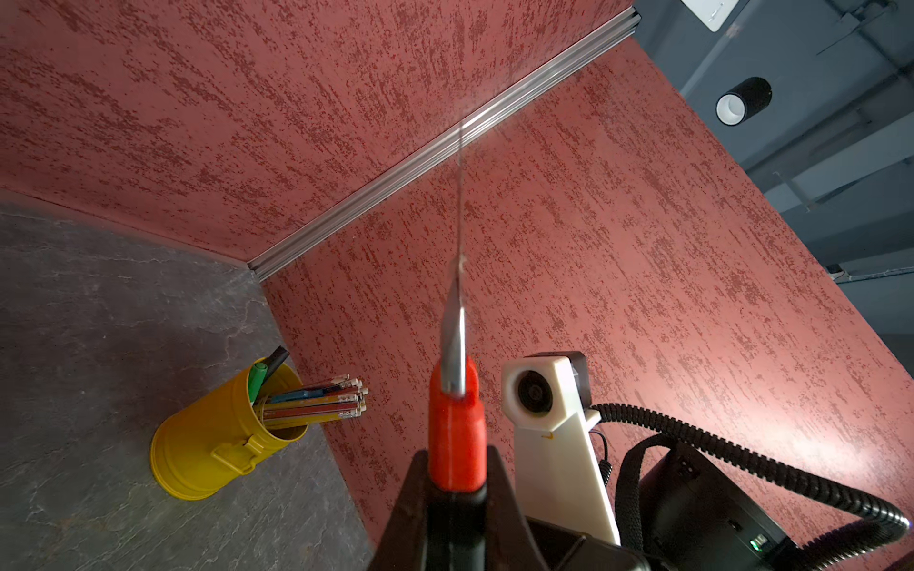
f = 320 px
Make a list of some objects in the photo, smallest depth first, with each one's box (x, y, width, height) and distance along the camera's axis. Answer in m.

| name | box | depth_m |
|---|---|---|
| yellow mug | [150, 364, 157, 136] | 0.307 |
| green marker | [248, 362, 20, 41] | 0.330 |

